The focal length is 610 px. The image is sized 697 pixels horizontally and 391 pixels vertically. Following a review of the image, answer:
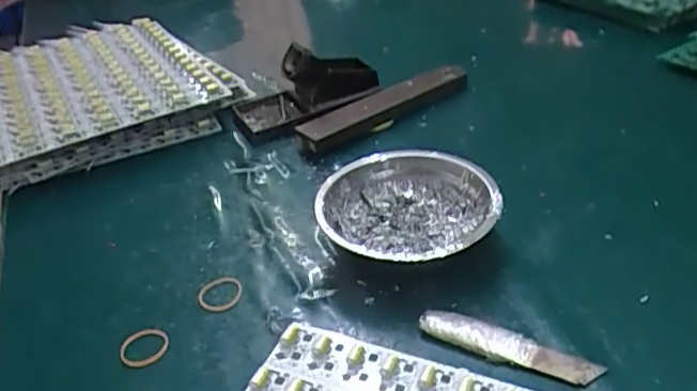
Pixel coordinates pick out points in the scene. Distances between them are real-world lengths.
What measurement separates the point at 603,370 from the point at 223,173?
1.207ft

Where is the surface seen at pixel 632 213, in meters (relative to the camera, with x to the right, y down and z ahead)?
(0.211, 0.013, 0.453)

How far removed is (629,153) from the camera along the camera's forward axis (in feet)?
1.677

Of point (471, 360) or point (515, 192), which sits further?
point (515, 192)

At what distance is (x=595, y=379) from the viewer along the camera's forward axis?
337 millimetres

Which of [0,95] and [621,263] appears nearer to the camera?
[621,263]

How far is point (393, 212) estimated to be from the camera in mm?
472

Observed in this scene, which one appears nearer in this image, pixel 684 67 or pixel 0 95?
pixel 684 67

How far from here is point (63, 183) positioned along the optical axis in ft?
1.905

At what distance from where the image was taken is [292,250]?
456 mm

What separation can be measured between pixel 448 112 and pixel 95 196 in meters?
0.345

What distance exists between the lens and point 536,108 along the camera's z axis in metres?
0.582

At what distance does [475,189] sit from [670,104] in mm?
261

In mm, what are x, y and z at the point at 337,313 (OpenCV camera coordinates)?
(-7, 78, 402)

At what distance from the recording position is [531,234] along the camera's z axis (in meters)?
0.444

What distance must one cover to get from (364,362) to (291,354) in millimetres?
46

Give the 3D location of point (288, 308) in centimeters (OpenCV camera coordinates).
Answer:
(-4.1, 7.6, 41.0)

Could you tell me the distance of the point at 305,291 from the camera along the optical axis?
0.419 metres

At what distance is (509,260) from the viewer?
1.389 feet

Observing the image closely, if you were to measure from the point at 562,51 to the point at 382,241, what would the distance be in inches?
13.23

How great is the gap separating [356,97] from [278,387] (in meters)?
0.334

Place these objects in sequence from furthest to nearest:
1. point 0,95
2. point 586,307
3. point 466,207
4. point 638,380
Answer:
1. point 0,95
2. point 466,207
3. point 586,307
4. point 638,380

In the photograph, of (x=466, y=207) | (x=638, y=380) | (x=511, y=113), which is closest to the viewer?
(x=638, y=380)
